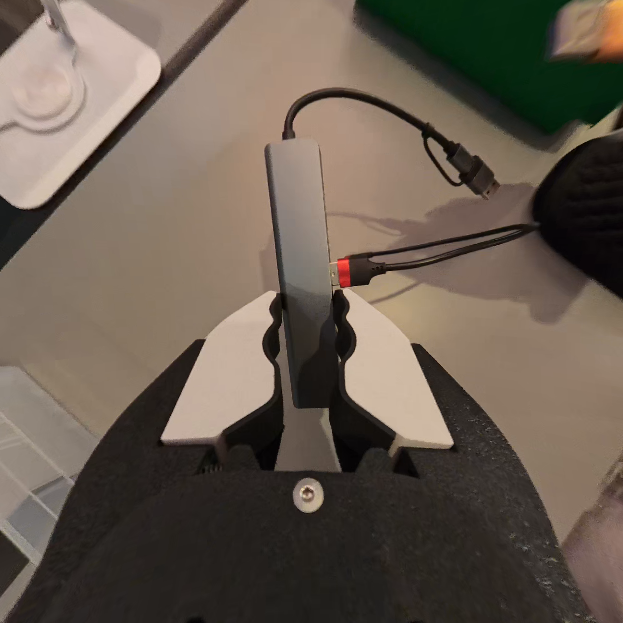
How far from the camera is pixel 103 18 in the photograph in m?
0.303

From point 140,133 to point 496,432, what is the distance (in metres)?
0.394

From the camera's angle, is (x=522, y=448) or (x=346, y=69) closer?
(x=522, y=448)

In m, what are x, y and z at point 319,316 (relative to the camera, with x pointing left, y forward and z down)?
(-0.004, 0.135, 0.003)

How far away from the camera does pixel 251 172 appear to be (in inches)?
10.90

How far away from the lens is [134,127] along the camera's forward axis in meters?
0.288

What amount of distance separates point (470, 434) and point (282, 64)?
0.387 meters

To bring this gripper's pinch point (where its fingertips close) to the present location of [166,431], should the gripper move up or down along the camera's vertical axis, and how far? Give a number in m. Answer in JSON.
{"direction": "down", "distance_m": 0.038}

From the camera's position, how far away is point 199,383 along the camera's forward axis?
7.6 centimetres

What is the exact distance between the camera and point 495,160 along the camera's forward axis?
0.269 meters

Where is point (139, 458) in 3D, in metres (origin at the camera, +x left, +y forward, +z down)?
(0.038, 0.058, 0.033)

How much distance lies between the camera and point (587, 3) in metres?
0.074

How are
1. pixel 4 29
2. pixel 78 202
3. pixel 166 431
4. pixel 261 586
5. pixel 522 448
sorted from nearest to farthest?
pixel 261 586 < pixel 166 431 < pixel 522 448 < pixel 78 202 < pixel 4 29

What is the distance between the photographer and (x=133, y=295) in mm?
265

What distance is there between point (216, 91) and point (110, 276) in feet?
0.763

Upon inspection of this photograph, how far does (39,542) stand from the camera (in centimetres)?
14.9

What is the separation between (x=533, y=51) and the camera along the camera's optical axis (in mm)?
225

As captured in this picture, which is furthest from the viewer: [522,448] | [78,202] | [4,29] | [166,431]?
[4,29]

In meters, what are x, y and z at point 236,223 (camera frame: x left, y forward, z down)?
(0.078, 0.271, -0.091)

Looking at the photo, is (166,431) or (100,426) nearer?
(166,431)

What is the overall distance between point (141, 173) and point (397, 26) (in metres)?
0.322

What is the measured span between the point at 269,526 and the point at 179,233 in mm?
287

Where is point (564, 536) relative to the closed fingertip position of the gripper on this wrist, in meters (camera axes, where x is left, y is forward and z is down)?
(-0.220, 0.082, 0.203)

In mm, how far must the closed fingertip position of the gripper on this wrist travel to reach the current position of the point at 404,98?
278

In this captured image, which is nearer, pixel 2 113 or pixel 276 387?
pixel 276 387

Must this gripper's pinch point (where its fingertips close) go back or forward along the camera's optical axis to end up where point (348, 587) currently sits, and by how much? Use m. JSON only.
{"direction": "back", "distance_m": 0.105}

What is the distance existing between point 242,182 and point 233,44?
0.168m
